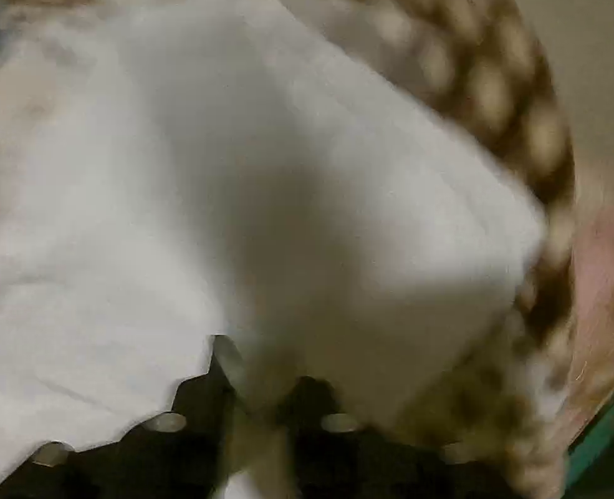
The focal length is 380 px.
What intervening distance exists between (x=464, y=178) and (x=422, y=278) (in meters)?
0.027

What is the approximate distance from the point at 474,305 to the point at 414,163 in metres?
0.038

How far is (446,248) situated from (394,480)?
56 millimetres

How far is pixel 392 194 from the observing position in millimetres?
91

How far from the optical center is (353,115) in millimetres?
93

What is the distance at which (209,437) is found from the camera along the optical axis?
0.063 meters

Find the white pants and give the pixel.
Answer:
(255, 174)

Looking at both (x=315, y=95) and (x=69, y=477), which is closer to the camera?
(x=69, y=477)

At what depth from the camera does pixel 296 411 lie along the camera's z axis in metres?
0.073

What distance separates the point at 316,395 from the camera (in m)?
0.079

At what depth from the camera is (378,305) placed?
0.304 feet

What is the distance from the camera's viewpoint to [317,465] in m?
0.064

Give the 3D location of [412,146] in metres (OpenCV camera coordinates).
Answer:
(0.027, -0.025, 0.090)

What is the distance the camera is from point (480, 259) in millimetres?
89

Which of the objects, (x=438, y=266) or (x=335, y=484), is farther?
(x=438, y=266)

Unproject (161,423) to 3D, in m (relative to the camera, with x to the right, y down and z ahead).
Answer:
(-0.027, 0.034, 0.065)

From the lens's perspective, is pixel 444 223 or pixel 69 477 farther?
pixel 444 223

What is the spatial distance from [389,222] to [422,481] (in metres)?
0.059
